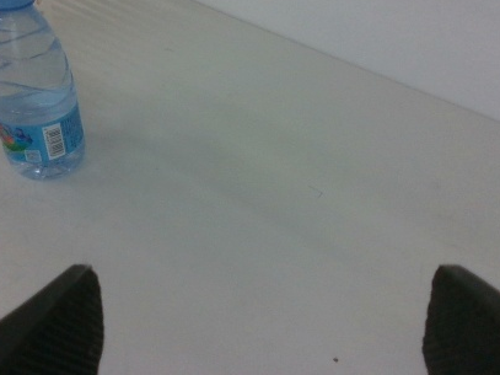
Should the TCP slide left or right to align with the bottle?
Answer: Left
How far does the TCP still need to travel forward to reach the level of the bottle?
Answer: 29.8 cm
